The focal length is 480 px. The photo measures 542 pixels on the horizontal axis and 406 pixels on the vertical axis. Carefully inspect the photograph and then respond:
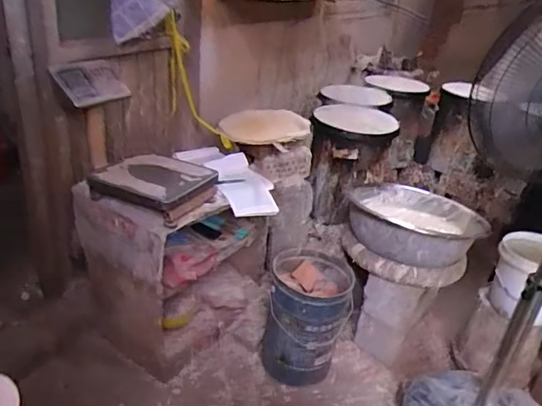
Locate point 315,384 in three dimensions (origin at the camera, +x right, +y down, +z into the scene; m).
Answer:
(0.167, 0.680, 1.802)

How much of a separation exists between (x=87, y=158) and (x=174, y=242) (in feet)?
1.380

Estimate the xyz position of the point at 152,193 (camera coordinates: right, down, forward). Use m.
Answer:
(-0.351, -0.027, 1.430)

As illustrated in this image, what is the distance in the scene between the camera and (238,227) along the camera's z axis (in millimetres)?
1948

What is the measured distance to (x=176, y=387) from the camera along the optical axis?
1.780 meters

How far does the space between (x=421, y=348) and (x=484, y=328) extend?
0.337 meters

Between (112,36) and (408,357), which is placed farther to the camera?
(408,357)

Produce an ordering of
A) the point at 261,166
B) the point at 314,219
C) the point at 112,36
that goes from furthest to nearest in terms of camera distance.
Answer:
the point at 314,219, the point at 261,166, the point at 112,36

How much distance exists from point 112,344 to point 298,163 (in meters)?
1.041

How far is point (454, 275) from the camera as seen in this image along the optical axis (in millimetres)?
1840

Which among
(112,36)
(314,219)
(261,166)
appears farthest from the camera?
(314,219)

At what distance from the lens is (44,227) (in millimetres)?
1861

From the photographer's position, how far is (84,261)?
72.16 inches

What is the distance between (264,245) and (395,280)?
1.874ft

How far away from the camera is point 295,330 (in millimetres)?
1694

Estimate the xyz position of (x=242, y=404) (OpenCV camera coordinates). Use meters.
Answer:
(-0.102, 0.731, 1.743)

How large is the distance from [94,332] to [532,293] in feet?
5.040

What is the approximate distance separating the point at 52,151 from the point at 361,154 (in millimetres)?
1223

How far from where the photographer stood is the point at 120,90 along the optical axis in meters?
1.615

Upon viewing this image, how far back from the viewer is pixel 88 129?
1.604m

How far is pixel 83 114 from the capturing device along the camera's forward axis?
1.572 metres

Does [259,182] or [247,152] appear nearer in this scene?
[259,182]

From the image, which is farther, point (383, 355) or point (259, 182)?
point (383, 355)
